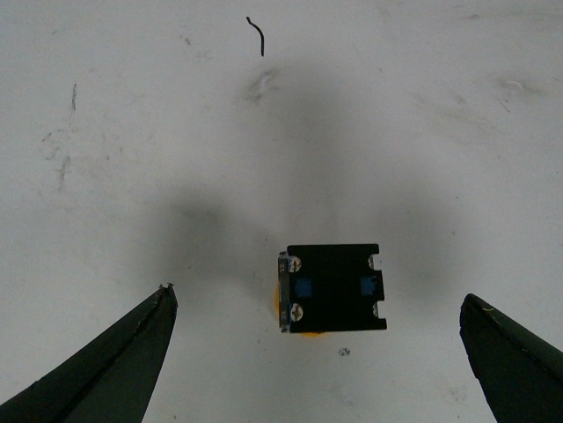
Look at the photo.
How far apart are the jaw tips and the block at (332, 289) (inches)?
0.7 inches
